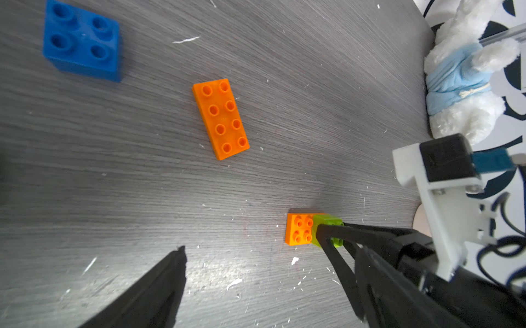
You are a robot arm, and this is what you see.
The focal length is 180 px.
fingertip aim correction toward the blue square brick at pixel (81, 49): Left: 4 inches, then up: 4 inches.
forward distance from the fingertips along the gripper's pointing direction to the orange brick at pixel (212, 93): 4 inches.
the orange brick at pixel (212, 93) horizontal offset from tool tip: Left: 2 inches.
